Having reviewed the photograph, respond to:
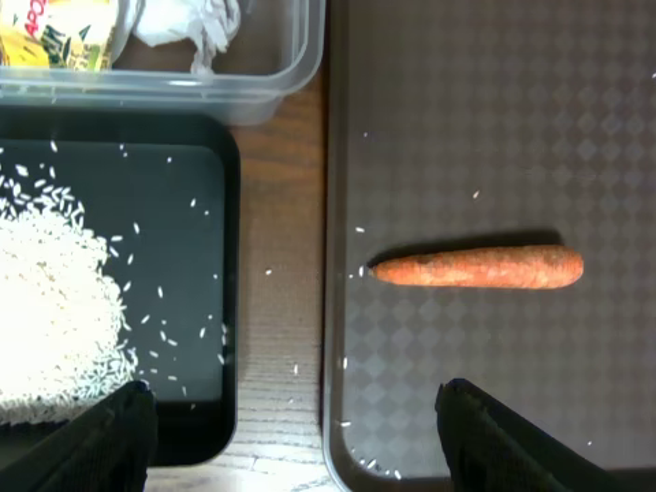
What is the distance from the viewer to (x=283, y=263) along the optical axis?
0.903 ft

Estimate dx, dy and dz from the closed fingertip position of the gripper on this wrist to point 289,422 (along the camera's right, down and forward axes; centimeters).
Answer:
(-1.7, 7.8, 18.4)

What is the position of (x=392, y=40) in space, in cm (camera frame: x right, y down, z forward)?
(4.0, -12.9, 28.2)

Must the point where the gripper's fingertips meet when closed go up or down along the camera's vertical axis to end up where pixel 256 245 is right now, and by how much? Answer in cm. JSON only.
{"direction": "up", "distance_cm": 3.4}

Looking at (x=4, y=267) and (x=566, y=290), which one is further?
(x=566, y=290)

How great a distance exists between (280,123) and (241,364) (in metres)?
0.151

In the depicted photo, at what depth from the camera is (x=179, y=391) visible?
0.864 feet

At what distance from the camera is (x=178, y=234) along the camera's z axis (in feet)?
0.855

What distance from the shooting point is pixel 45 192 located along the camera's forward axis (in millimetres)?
246

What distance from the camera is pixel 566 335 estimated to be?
0.308 metres

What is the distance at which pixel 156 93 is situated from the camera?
0.609 feet

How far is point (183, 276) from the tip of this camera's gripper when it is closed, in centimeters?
18.5

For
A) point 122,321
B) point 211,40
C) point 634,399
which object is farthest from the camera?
point 634,399

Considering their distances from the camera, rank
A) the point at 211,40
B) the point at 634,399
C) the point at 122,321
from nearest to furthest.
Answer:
1. the point at 211,40
2. the point at 122,321
3. the point at 634,399

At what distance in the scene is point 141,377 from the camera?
10.17 inches

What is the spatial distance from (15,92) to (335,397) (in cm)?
23.5

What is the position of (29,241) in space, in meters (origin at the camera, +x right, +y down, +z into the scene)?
(-0.174, -0.003, 0.244)

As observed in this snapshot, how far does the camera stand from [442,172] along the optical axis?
290 millimetres

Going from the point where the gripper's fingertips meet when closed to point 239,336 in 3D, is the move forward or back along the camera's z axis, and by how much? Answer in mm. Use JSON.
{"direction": "forward", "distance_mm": 177}

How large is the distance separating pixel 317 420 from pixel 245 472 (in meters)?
0.056

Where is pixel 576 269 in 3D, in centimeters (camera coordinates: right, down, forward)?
(14.9, 1.4, 27.9)

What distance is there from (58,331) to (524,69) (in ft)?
1.093

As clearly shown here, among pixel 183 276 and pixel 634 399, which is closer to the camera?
pixel 183 276

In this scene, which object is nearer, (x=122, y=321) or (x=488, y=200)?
(x=122, y=321)

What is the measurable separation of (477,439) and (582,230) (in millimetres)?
273

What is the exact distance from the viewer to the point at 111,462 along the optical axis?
0.072m

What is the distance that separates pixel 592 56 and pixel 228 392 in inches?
12.60
